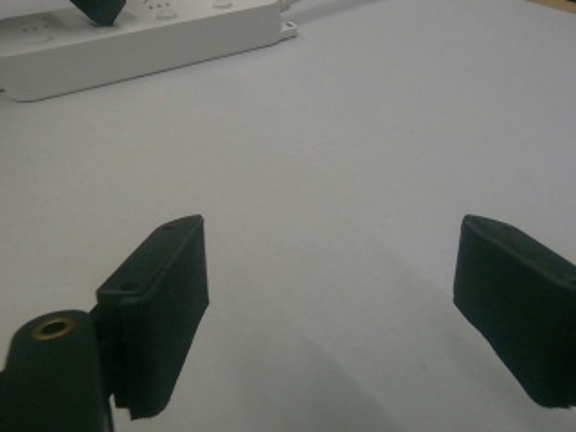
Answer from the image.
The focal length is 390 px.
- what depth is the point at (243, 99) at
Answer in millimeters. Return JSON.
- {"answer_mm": 257}
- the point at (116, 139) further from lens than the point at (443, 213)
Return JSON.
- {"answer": true}
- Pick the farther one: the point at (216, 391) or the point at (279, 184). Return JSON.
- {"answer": "point at (279, 184)"}
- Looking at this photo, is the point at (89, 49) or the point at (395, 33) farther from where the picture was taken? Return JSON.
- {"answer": "point at (395, 33)"}
